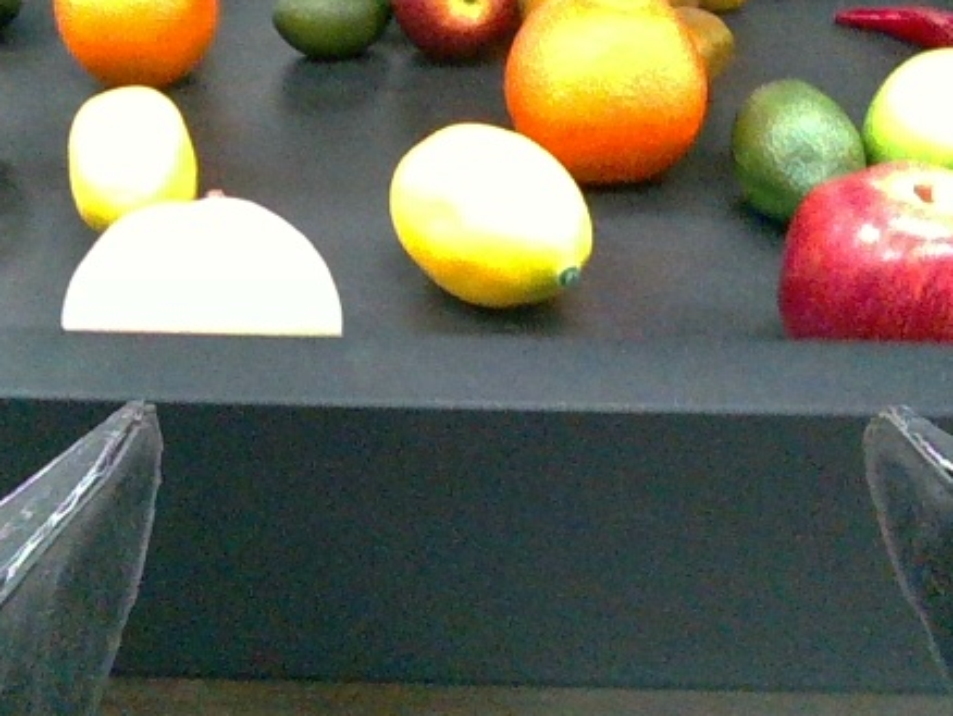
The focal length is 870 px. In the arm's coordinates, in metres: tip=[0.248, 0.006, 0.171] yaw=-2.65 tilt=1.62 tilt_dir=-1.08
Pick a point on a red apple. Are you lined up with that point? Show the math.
Red apple: at (917, 257)
Going straight down, the gripper lands: below the picture
Error right in the picture ≈ 0.132 m
Error up in the picture ≈ 0.145 m
Picture right, in the arm's axes = (cos(yaw), sin(yaw)) = (cos(-2.65), sin(-2.65)) = (-0.882, -0.472)
Picture up, in the arm's axes = (-sin(yaw), cos(yaw)) = (0.472, -0.882)
Move = error right * picture right + error up * picture up = 0.132 * (-0.882, -0.472) + 0.145 * (0.472, -0.882) = (-0.048, -0.190) m
Goal = tip + move = (0.248, 0.006) + (-0.048, -0.190) = (0.200, -0.184) m
Length of the move = sqrt((-0.048)^2 + (-0.190)^2) = 0.196 m
Lined up (within 0.02 m)? 0.196 >= 0.02, so no
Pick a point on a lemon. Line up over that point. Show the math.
Lemon: at (490, 212)
Going straight down, the gripper lands: below the picture
Error right in the picture ≈ 0.010 m
Error up in the picture ≈ 0.200 m
Picture right, in the arm's axes = (cos(yaw), sin(yaw)) = (cos(-2.65), sin(-2.65)) = (-0.882, -0.472)
Picture up, in the arm's axes = (-sin(yaw), cos(yaw)) = (0.472, -0.882)
Move = error right * picture right + error up * picture up = 0.010 * (-0.882, -0.472) + 0.200 * (0.472, -0.882) = (0.086, -0.181) m
Goal = tip + move = (0.248, 0.006) + (0.086, -0.181) = (0.334, -0.175) m
Length of the move = sqrt(0.086^2 + (-0.181)^2) = 0.200 m
Lined up already (within 0.02 m)? 0.200 >= 0.02, so no
